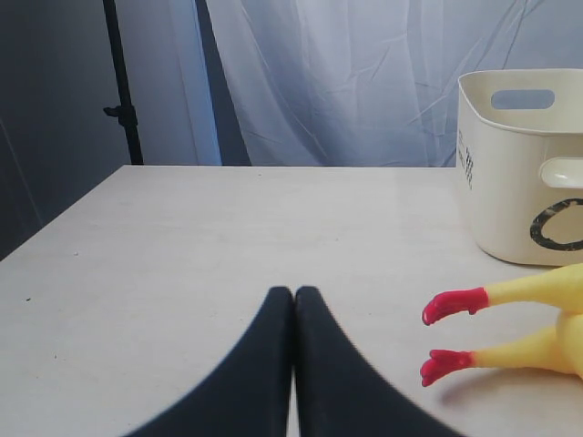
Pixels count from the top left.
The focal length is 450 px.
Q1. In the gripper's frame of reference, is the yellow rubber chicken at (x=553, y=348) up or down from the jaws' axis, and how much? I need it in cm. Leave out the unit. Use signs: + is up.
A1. -13.8

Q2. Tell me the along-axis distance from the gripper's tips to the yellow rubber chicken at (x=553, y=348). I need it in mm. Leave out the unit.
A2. 160

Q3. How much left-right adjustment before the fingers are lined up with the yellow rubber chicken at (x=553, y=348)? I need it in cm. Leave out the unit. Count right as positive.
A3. 18.3

